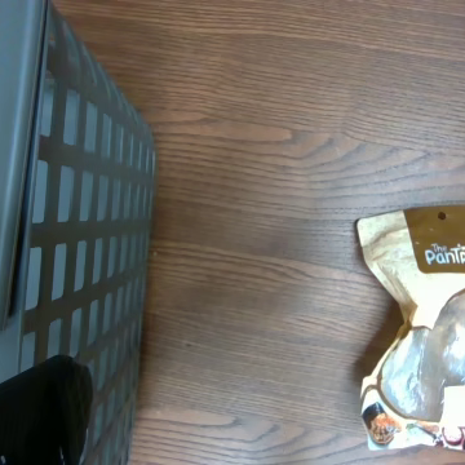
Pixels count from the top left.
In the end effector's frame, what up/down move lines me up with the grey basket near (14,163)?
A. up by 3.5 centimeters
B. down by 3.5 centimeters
A
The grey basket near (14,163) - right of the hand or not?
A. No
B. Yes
A
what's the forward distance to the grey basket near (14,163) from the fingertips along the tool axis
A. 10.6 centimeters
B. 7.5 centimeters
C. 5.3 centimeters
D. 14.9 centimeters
C
